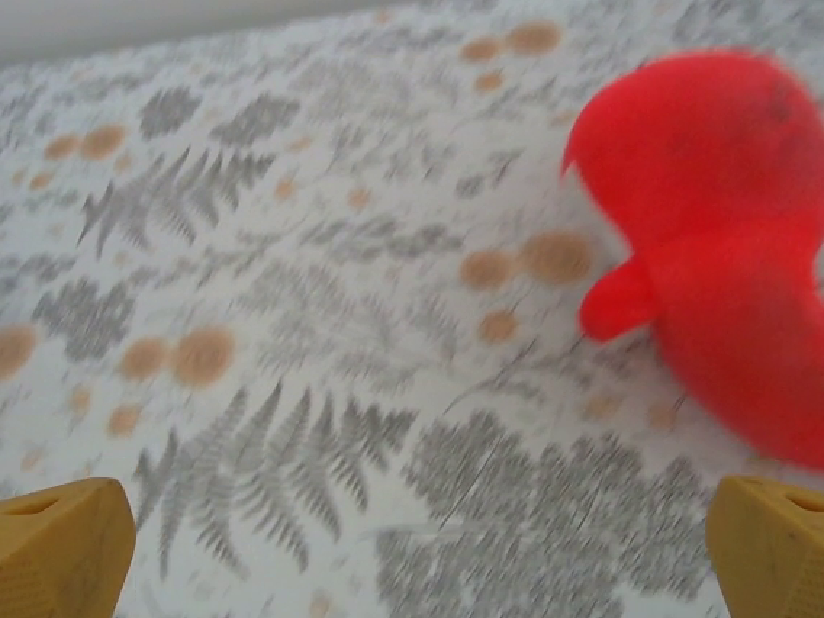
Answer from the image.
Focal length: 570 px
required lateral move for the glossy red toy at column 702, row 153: Right
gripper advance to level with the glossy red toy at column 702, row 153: 6.7 in
